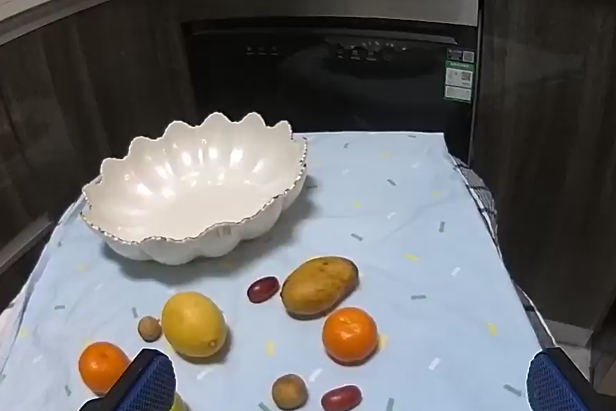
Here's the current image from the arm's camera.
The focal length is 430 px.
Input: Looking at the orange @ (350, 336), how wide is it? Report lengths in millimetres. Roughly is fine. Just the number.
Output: 44
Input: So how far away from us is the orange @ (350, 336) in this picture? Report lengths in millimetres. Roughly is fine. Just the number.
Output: 328
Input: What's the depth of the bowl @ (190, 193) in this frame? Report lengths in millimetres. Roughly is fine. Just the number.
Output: 550
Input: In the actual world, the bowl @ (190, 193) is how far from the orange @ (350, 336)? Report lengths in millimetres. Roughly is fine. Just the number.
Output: 334
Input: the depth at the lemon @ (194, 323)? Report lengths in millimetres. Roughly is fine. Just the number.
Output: 326
